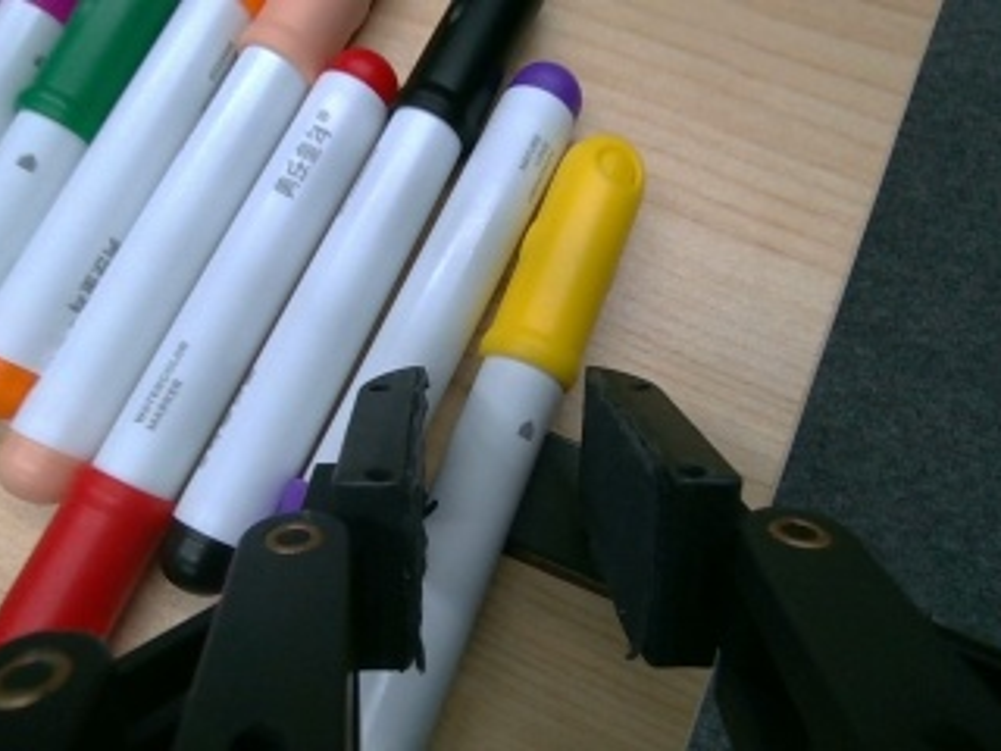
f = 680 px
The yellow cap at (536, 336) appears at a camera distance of 115 mm.
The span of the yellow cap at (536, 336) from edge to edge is 17 mm.
